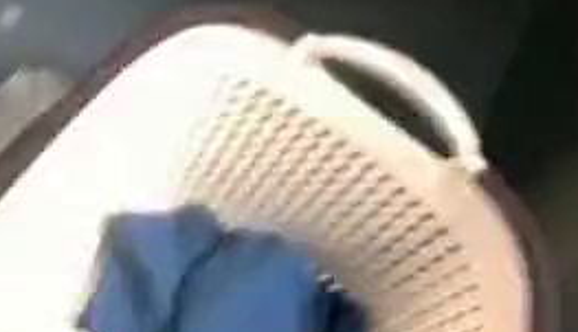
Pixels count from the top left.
The estimated depth of the point at (462,144) from the camera is 49.3 cm.
The camera is separated from the point at (60,20) by 74.5 cm.
The z-distance from the camera to the point at (20,38) is 71.1 cm.
The Euclidean distance from the point at (20,38) to the point at (148,16) measures 14.8 cm.
